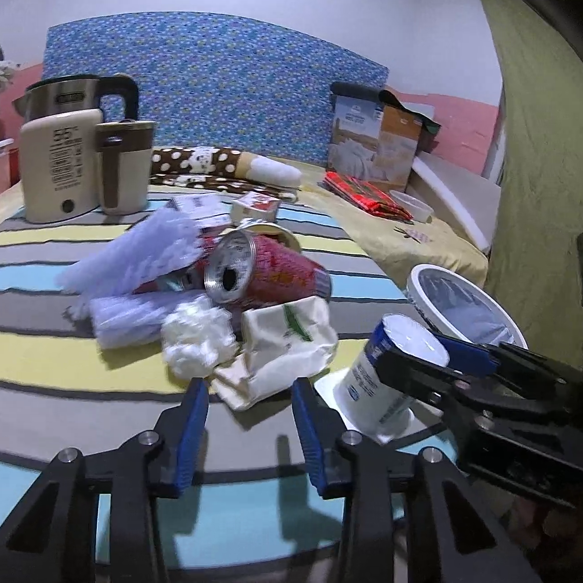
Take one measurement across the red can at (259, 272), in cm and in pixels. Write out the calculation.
True span: about 9.2 cm
Endpoints: (208, 262), (331, 288)
Span in the image = sqrt((331 - 208)^2 + (288 - 262)^2) = 126 px
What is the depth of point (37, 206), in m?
0.29
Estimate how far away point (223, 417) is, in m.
0.15
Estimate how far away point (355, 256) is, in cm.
36.5
